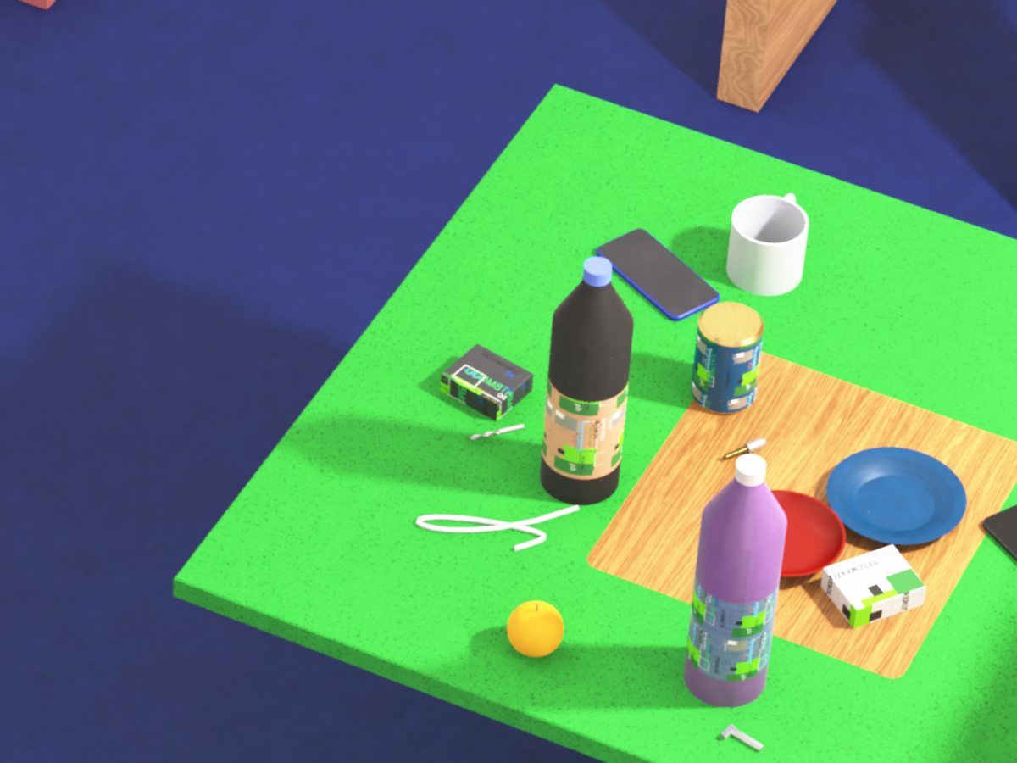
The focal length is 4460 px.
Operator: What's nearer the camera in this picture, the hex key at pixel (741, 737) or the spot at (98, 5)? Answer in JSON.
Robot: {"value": "hex key at pixel (741, 737)"}
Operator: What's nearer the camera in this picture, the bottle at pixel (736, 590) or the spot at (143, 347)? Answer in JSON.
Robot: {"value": "bottle at pixel (736, 590)"}
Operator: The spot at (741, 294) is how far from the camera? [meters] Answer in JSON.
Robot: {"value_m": 5.18}
